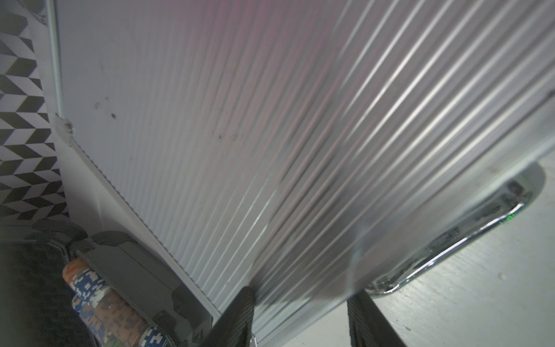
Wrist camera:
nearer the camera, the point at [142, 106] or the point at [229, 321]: point at [229, 321]
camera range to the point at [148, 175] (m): 0.132
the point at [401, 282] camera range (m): 0.125
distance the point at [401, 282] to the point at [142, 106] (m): 0.184
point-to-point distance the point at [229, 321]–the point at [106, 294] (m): 0.235
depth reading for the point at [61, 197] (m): 0.340
